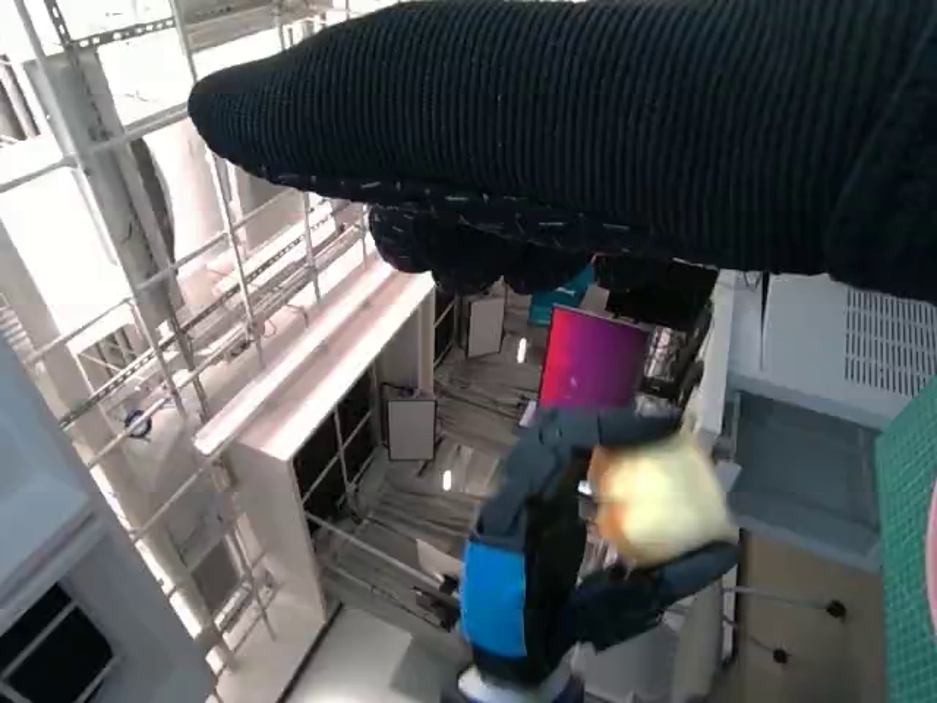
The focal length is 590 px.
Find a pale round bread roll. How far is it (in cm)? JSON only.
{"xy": [659, 494], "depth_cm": 23.2}
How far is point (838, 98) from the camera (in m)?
0.086
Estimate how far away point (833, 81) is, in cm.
8.6
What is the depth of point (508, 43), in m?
0.105
